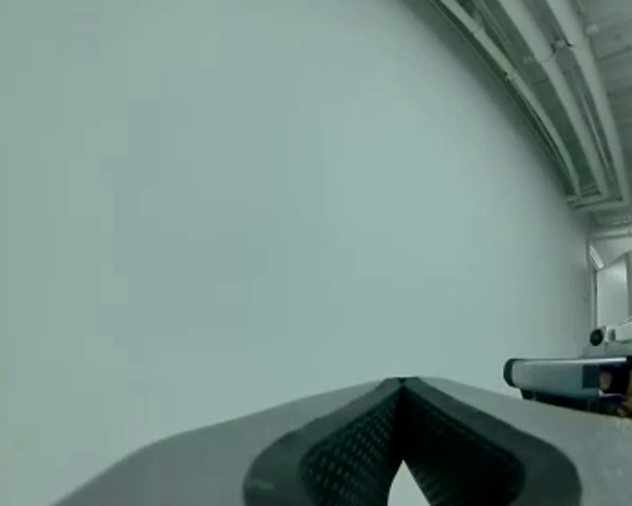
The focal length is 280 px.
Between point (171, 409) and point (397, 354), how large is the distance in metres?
0.491

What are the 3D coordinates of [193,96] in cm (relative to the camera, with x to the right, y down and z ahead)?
(-23.9, -28.2, 47.9)

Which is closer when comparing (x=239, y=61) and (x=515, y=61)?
(x=239, y=61)

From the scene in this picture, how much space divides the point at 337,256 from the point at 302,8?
2.154 ft

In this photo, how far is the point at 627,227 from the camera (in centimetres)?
179.1

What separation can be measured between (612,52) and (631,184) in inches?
58.44

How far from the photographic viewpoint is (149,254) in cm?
43.5

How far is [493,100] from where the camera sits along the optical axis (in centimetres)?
108.6

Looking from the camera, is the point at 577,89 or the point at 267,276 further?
the point at 577,89

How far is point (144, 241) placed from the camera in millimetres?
432

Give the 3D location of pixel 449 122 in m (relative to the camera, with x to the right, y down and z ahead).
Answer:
(0.462, -0.482, 0.860)

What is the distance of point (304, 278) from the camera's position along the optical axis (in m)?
0.553

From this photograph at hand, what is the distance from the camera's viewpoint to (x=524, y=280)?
1.052m

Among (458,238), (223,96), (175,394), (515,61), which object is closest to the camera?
(175,394)

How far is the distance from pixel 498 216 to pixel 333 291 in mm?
848

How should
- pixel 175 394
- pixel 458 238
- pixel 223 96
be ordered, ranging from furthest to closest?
pixel 458 238 > pixel 223 96 > pixel 175 394

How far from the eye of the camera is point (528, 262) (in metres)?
1.088

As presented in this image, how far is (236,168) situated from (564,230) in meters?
2.216

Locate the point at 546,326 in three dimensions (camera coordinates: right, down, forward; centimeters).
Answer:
(125.5, 43.6, 116.7)

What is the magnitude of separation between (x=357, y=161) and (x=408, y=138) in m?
0.226

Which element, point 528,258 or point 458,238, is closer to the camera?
point 458,238

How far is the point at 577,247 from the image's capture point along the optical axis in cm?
172.5

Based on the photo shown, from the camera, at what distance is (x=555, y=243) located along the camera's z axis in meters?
1.362
